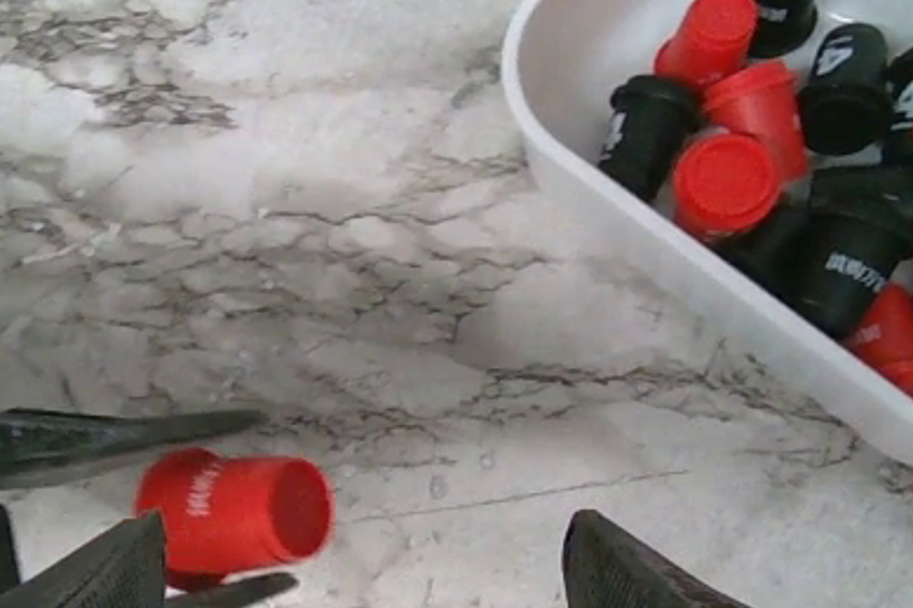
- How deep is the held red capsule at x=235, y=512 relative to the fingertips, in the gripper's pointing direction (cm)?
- 3.9cm
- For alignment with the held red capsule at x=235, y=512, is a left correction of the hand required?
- Yes
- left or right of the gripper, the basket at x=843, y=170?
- Right
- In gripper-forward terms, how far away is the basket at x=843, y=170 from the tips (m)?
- 0.209m
